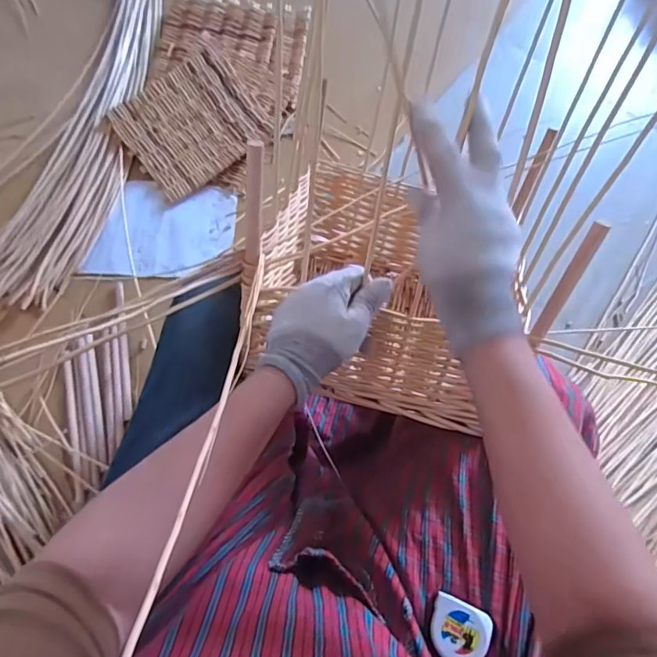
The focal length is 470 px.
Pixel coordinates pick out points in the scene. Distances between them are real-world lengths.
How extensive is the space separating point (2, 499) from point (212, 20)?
1076 mm

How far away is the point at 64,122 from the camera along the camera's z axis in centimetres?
101.1

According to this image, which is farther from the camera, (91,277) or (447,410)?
(91,277)

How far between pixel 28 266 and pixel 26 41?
58.0 cm

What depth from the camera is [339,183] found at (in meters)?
0.678

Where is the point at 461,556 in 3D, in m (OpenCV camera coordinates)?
(0.133, 0.228, 0.470)

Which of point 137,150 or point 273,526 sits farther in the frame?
point 137,150

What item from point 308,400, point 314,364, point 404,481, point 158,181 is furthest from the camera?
point 158,181

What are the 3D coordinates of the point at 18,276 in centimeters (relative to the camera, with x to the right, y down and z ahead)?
(-59.7, -10.0, 90.6)

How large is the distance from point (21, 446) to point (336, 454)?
54.5 cm

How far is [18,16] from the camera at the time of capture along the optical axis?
110.2cm

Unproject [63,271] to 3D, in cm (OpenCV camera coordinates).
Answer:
(-51.9, -11.3, 92.2)

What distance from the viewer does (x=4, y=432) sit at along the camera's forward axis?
807 mm

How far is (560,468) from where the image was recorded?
1.014ft

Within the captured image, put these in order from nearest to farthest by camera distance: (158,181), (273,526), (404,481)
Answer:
1. (273,526)
2. (404,481)
3. (158,181)

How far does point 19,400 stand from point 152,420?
1.613ft

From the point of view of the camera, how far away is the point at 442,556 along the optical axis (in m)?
0.474

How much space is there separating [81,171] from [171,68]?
30.8 cm

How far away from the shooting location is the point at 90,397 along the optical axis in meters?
0.852

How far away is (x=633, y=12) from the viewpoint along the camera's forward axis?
131.5 cm

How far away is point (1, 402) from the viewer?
2.717 ft

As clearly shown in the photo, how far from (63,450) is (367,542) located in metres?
0.580

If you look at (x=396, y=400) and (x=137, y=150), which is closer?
(x=396, y=400)
